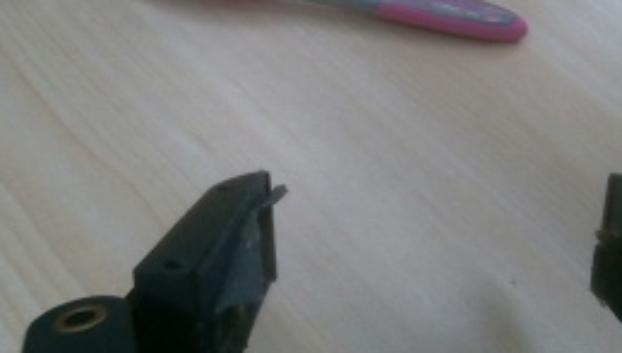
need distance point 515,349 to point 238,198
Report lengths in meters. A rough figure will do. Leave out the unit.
0.08
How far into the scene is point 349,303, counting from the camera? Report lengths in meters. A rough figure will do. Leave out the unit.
0.13
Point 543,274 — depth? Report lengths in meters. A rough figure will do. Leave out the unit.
0.13
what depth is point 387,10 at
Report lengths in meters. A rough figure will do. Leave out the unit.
0.16
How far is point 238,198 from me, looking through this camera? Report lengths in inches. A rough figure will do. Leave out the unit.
3
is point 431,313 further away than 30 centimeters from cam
No
